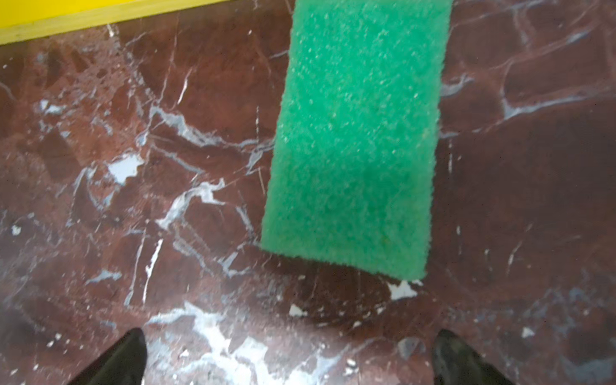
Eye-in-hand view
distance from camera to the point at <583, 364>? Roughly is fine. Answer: approximately 13 cm
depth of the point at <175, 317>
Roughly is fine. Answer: approximately 15 cm
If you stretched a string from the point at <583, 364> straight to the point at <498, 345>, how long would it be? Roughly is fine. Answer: approximately 3 cm
